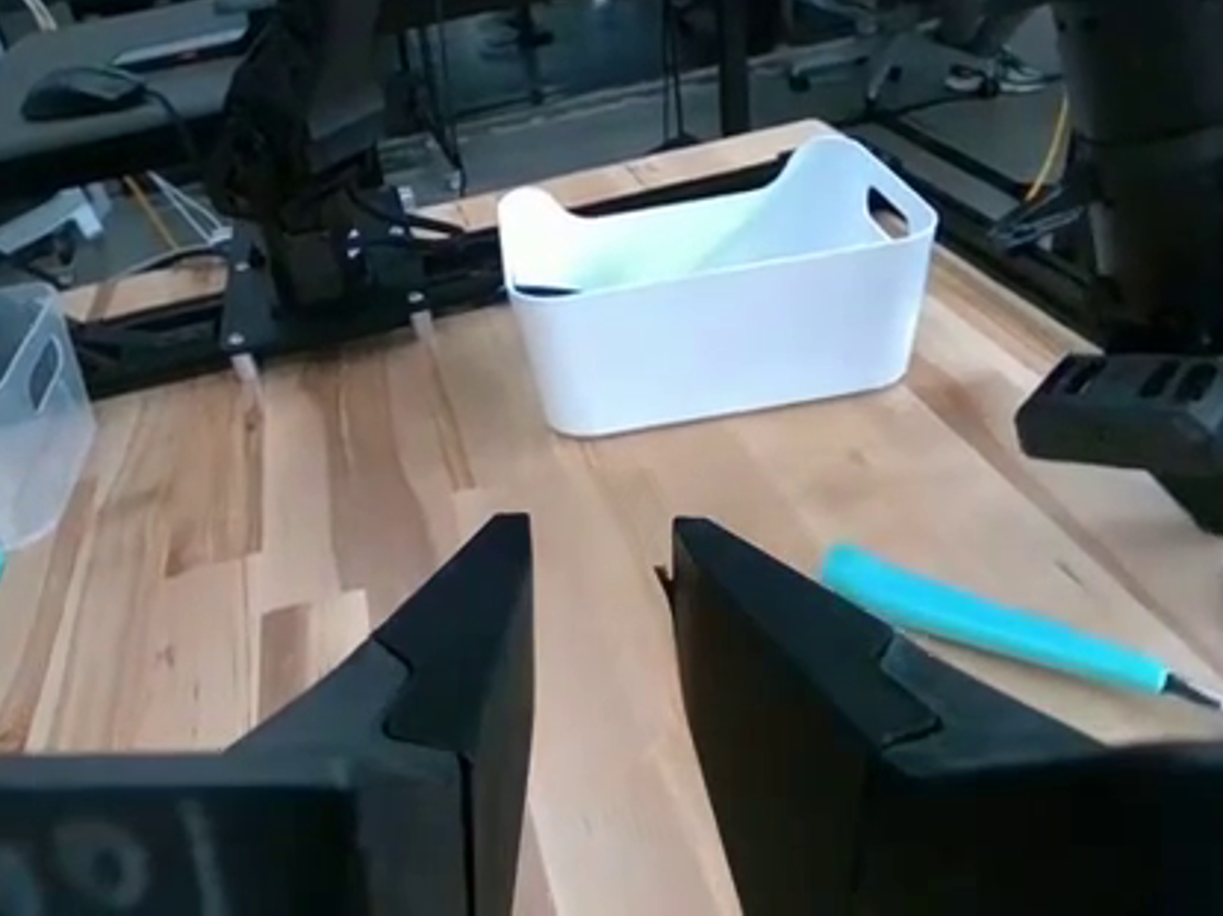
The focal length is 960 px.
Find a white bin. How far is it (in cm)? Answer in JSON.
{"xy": [711, 307], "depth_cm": 42.0}
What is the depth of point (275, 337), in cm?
56.1
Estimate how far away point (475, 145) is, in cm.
341.0
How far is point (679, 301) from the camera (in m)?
0.417
